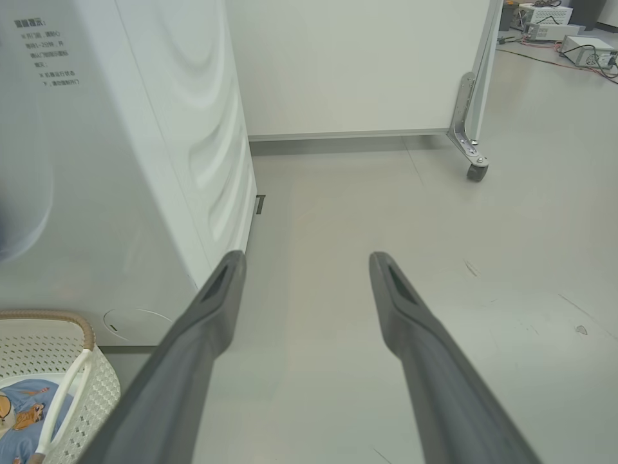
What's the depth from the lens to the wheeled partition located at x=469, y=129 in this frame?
It's about 933 mm away.
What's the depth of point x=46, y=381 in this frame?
It's about 451 mm away.
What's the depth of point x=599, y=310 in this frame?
It's about 538 mm away.
